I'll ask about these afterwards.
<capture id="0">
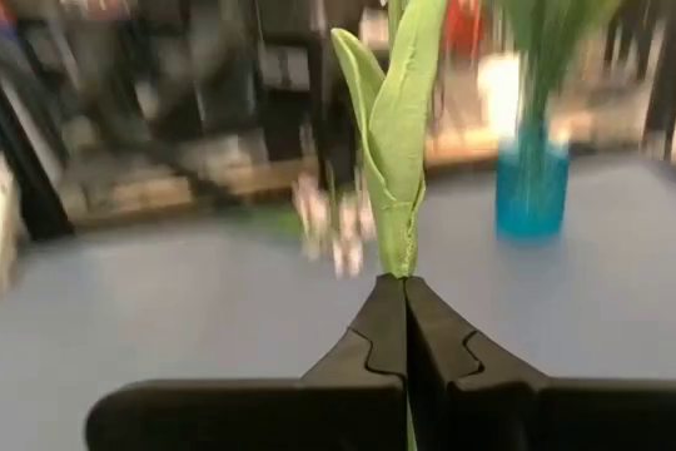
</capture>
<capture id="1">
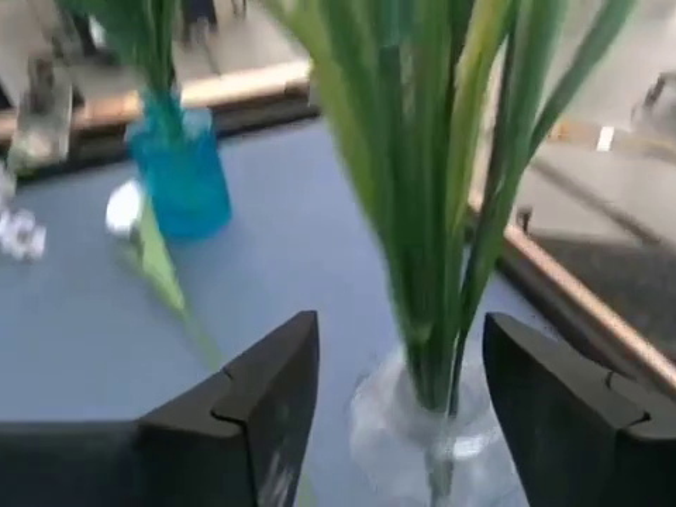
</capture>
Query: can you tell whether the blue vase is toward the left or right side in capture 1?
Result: left
